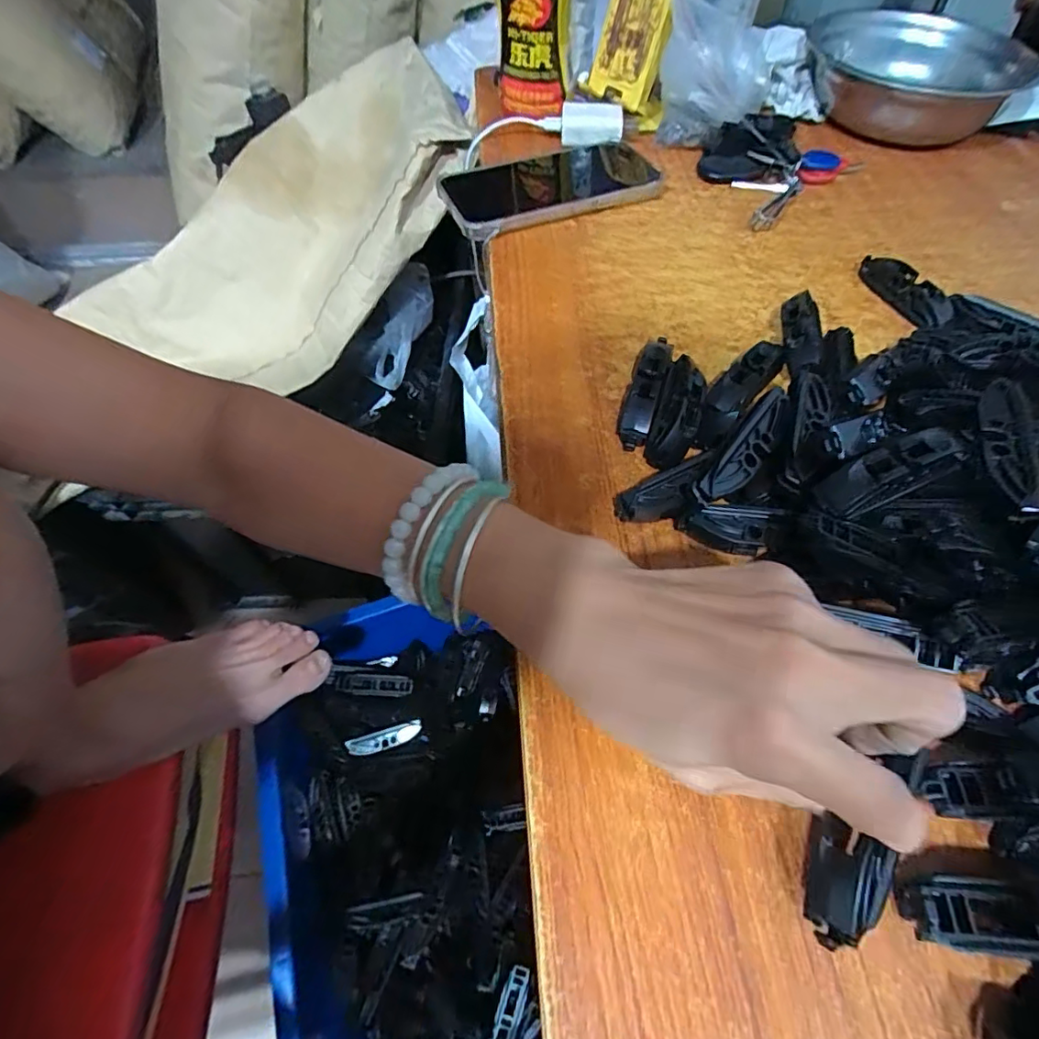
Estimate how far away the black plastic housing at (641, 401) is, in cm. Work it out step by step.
Endpoints: (660, 338), (625, 451)
Actual size ≈ 6.7 cm
Apparent size = √((660 − 625)² + (451 − 338)²) = 118 px
Focal length ≈ 550 px
Depth = focal length × actual size ÷ apparent size = 550 × 6.7 ÷ 118 = 31.2 cm
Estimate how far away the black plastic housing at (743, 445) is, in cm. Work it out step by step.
Endpoints: (782, 388), (706, 502)
Actual size ≈ 6.4 cm
Apparent size = √((782 − 706)² + (502 − 388)²) = 137 px
Depth = focal length × actual size ÷ apparent size = 550 × 6.4 ÷ 137 = 25.7 cm
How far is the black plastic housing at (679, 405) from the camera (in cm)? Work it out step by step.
Endpoints: (690, 358), (658, 470)
Actual size ≈ 6.3 cm
Apparent size = √((690 − 658)² + (470 − 358)²) = 116 px
Depth = focal length × actual size ÷ apparent size = 550 × 6.3 ÷ 116 = 29.9 cm
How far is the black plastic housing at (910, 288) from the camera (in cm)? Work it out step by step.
Endpoints: (863, 259), (946, 322)
Actual size ≈ 7.0 cm
Apparent size = √((946 − 863)² + (322 − 259)²) = 104 px
Depth = focal length × actual size ÷ apparent size = 550 × 7.0 ÷ 104 = 37.0 cm
